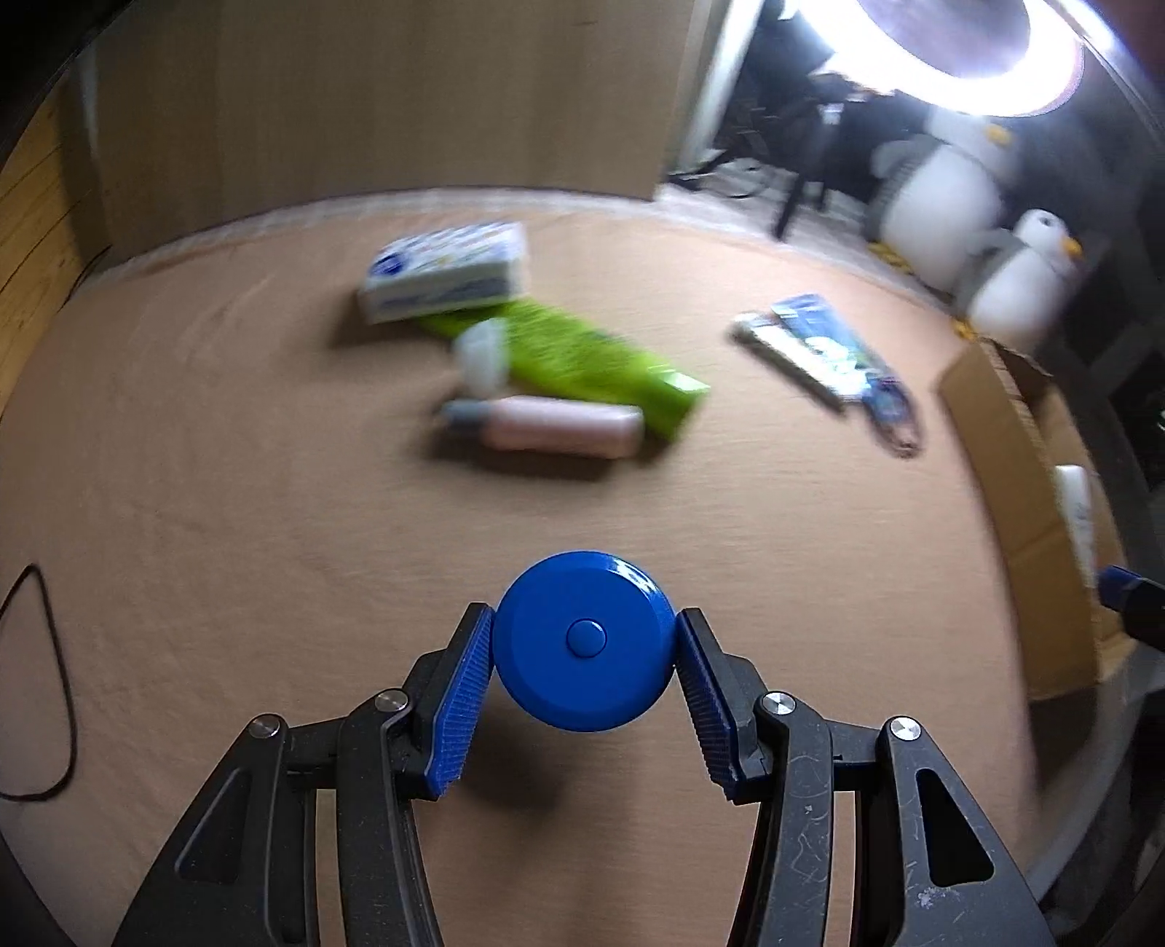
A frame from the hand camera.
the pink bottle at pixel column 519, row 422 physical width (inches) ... 0.8
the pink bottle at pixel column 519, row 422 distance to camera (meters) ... 0.166
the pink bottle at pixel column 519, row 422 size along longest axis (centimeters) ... 7.8
